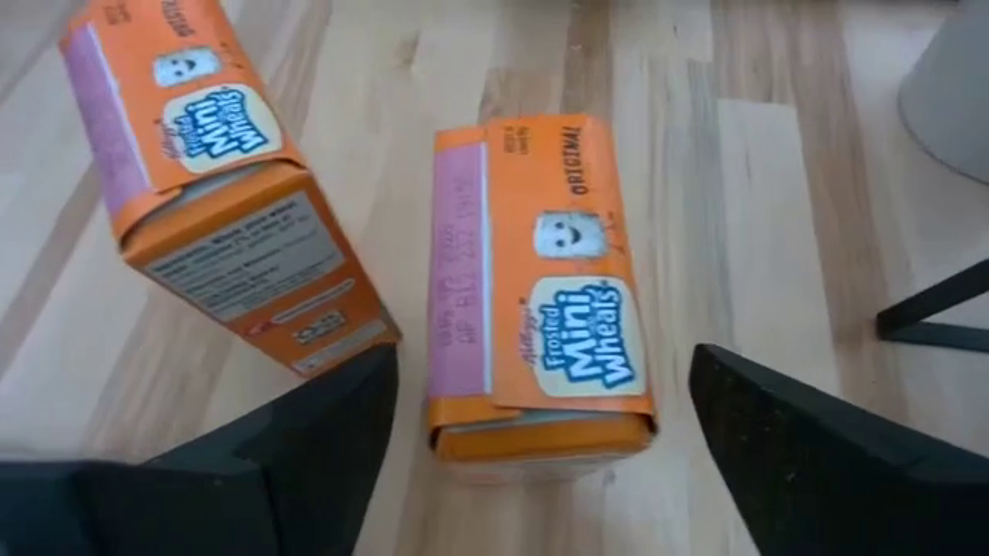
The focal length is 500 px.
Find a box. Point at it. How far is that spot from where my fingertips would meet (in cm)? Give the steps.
Where the fingertips would meet: at (548, 365), depth ~ 10.9 cm
Box: at (224, 226), depth ~ 10.7 cm
Forward = object depth - fingertip depth = 10.7 - 10.9 = -0.2 cm
Right of the fingertips ~ -7.0 cm
Down from the fingertips ~ -3.0 cm
Distance = sqrt(forward**2 + right**2 + down**2) = sqrt((-0.2)**2 + (-7.0)**2 + (-3.0)**2) = 7.6 cm
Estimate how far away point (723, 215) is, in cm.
24.7
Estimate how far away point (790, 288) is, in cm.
23.1
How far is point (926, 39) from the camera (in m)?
0.302
